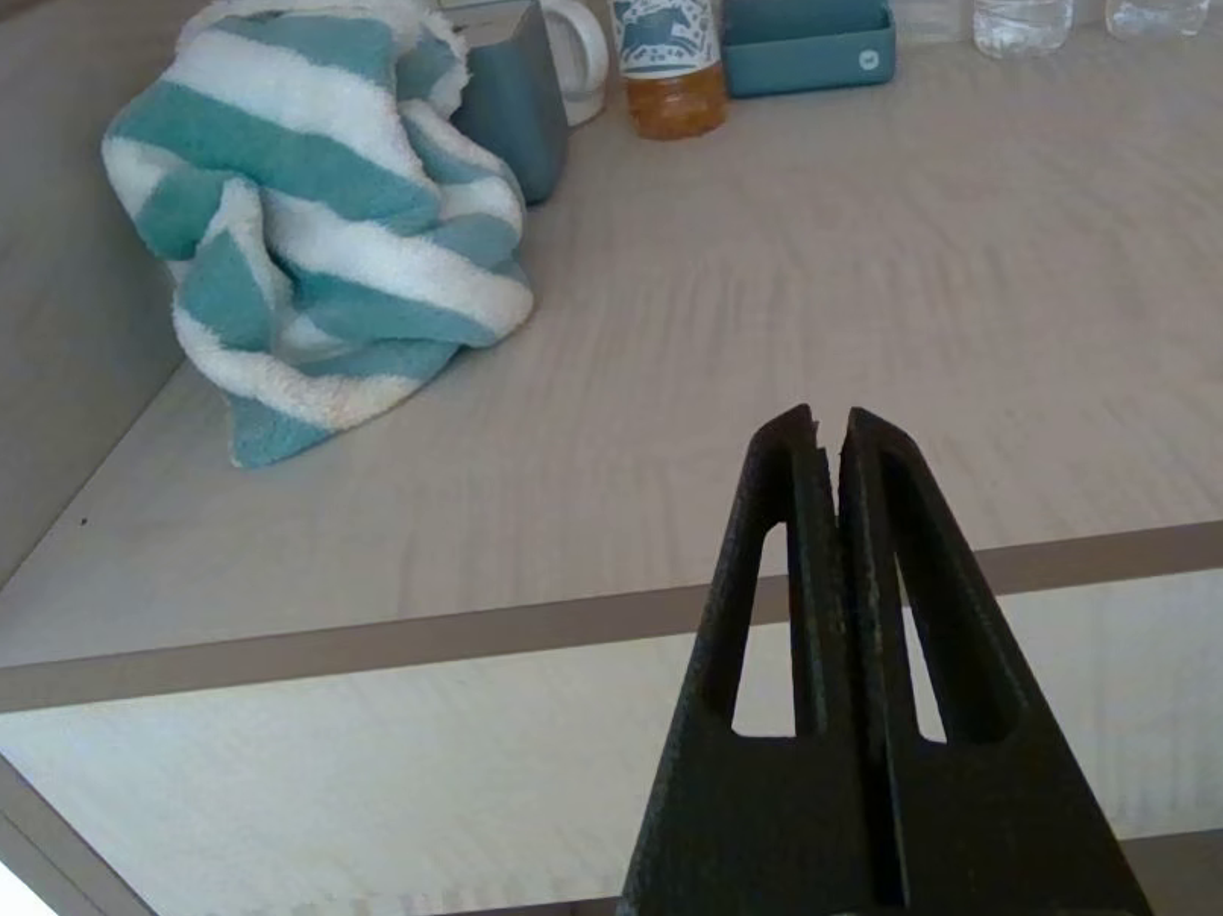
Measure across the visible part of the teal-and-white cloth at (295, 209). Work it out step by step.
Actual span ≈ 13.5 cm
Endpoints: (169, 264), (464, 137)
Span in the image = √((464 - 169)² + (264 - 137)²) = 321 px
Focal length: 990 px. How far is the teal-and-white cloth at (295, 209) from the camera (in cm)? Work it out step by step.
Depth = focal length · actual span / span in the image = 990 · 13.5 / 321 = 41.6 cm
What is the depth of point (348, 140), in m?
0.391
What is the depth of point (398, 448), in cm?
37.8
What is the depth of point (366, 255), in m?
0.394
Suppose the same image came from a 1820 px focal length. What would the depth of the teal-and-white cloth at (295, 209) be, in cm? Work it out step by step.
Depth = focal length · actual span / span in the image = 1820 · 13.5 / 321 = 76.5 cm
